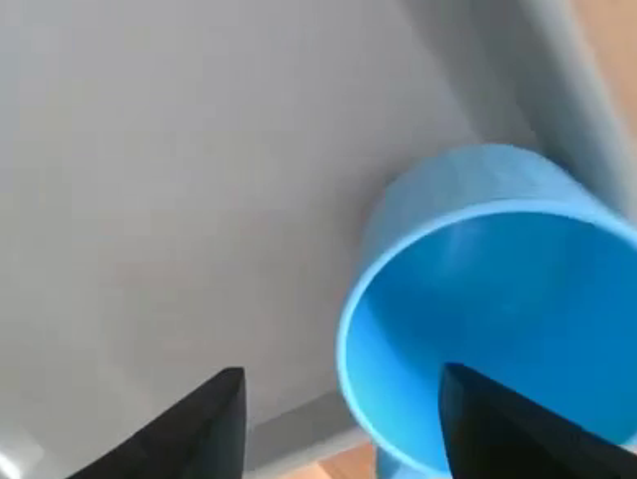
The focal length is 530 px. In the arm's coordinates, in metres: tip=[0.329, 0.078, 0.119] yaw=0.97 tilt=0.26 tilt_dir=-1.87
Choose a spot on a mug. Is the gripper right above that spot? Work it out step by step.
Mug: at (518, 311)
Where the gripper would land: (391, 219)
Error right in the image ≈ 0.053 m
Error up in the image ≈ -0.030 m
Image right, in the arm's axes = (cos(yaw), sin(yaw)) = (cos(0.97), sin(0.97)) = (0.565, 0.825)
Image up, in the arm's axes = (-sin(yaw), cos(yaw)) = (-0.825, 0.565)
Move = error right * image right + error up * image up = 0.053 * (0.565, 0.825) + (-0.030) * (-0.825, 0.565) = (0.055, 0.027) m
Target = tip + move = (0.329, 0.078) + (0.055, 0.027) = (0.384, 0.105) m
Length of the move = sqrt(0.055^2 + 0.027^2) = 0.061 m
Lined up (within 0.02 m)? 0.061 >= 0.02, so no
